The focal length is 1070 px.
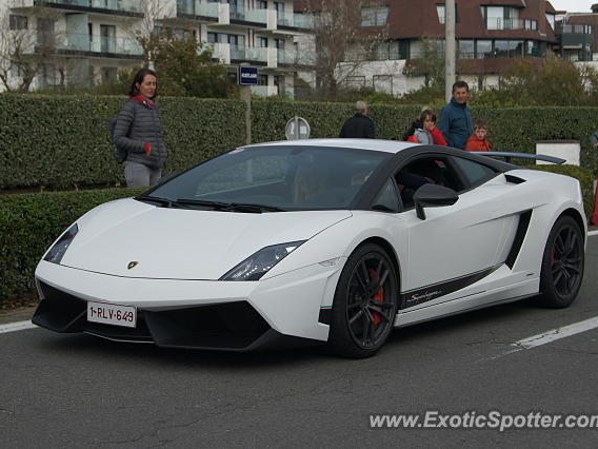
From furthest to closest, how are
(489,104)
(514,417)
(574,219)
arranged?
1. (489,104)
2. (574,219)
3. (514,417)

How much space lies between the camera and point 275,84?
7242cm

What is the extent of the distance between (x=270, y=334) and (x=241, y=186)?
1.52m

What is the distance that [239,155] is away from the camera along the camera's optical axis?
24.3 ft

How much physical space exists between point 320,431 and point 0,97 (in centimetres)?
1895

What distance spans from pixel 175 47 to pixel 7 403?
35550 millimetres

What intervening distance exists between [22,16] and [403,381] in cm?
4609

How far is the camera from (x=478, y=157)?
7.85 m

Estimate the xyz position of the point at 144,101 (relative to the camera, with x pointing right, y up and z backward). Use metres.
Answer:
(-1.47, 1.17, -10.14)

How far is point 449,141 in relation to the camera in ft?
42.9

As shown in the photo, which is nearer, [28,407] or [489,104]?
[28,407]

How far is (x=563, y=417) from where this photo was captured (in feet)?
16.4

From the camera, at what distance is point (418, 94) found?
56711mm

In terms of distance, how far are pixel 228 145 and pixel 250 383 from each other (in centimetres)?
2119

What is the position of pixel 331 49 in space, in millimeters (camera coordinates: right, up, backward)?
(1604, 8758, -53244)

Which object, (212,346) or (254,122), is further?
(254,122)

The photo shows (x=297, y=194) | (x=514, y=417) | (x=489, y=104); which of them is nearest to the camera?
(x=514, y=417)

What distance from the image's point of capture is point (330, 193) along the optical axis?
6.56 metres

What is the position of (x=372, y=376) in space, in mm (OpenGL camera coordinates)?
(396, -823, -5771)

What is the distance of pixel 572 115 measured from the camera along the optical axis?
32.4m

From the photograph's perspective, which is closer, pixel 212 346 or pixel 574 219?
pixel 212 346

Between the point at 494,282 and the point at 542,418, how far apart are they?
95.6 inches

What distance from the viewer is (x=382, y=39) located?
65.1m
